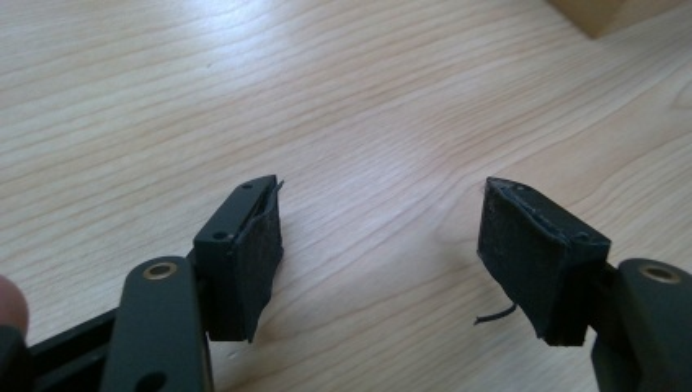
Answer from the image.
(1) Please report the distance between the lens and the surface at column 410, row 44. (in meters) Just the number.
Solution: 0.155
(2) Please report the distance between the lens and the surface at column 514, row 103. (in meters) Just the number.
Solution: 0.145
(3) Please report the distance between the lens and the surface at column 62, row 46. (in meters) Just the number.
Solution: 0.138
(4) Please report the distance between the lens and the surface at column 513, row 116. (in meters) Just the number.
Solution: 0.142
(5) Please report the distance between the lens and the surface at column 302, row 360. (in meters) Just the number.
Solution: 0.097
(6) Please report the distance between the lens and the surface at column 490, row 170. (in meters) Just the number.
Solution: 0.129
